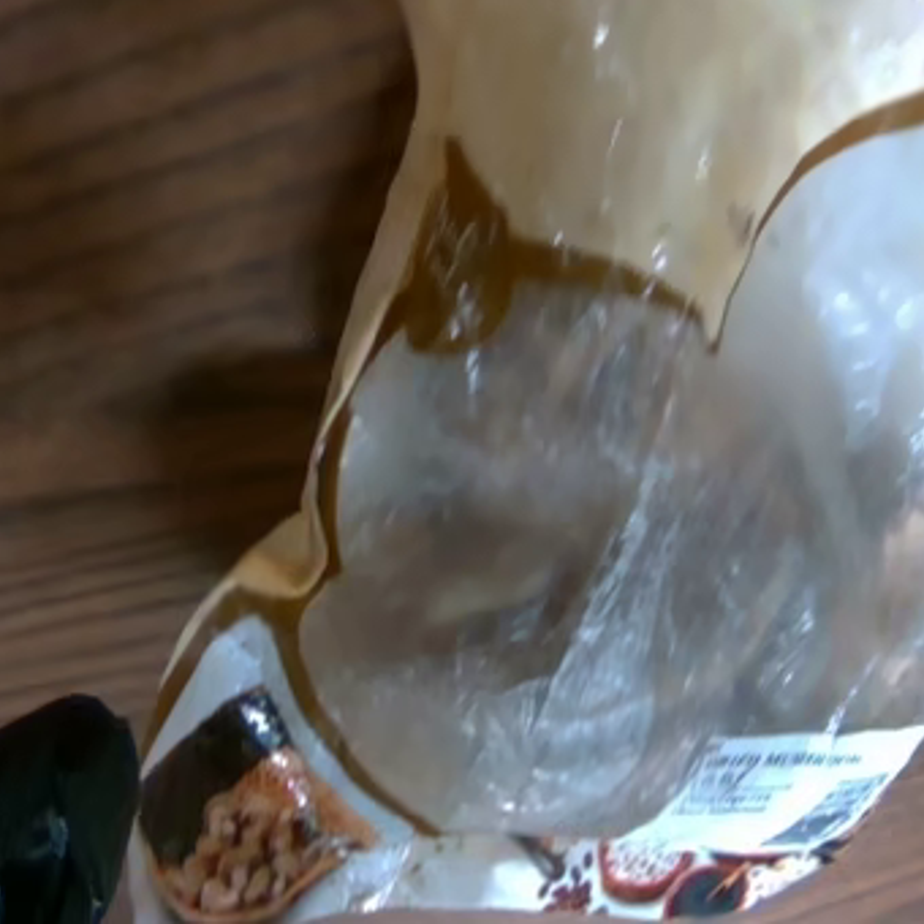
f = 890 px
**For alignment with the white barcode label seen at [781, 767], would you move the gripper left or right?**
right

**Alignment to the bag seen at [686, 493], two components please: lateral and vertical. I need it in mm.**
17 mm to the right and 19 mm up

**how much further does the gripper need to advance to be level with the white barcode label seen at [781, 767]
I need it in mm.**
roughly 27 mm

**find the forward offset of the bag seen at [686, 493] from the fingertips along the approach axis
I need it in mm.**
roughly 22 mm

